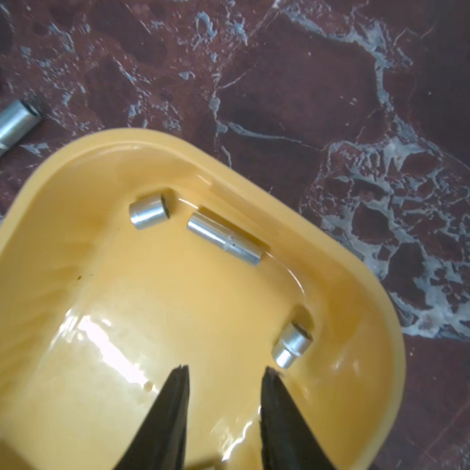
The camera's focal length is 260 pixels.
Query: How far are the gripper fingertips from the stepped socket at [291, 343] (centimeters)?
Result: 6.9
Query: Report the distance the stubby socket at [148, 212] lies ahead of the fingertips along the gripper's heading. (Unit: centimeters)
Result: 7.7
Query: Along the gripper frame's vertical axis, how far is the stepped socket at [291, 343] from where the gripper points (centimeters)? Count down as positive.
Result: 3.3
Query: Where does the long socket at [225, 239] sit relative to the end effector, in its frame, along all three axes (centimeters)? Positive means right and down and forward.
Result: (0.1, -1.5, 7.3)
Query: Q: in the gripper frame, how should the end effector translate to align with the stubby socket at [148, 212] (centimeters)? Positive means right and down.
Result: (-4.3, -2.9)
